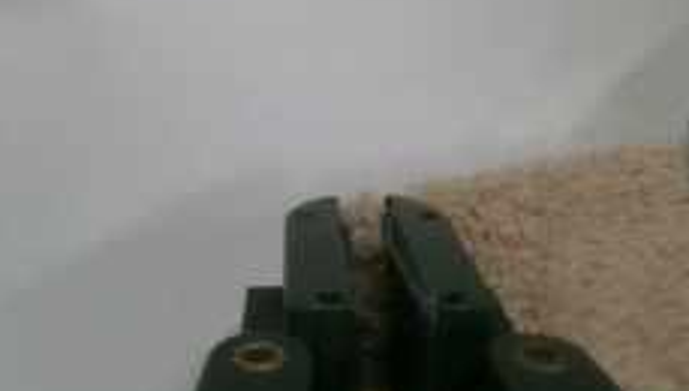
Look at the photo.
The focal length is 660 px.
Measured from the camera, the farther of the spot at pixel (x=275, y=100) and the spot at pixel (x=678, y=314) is the spot at pixel (x=275, y=100).
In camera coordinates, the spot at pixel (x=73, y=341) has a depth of 0.11 m.
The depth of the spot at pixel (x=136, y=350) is 0.11 m.
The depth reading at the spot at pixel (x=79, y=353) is 0.11 m.
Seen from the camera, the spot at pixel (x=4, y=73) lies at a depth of 0.13 m.
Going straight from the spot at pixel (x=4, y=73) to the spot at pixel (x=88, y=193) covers 0.03 m.
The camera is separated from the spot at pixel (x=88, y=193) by 0.12 m.
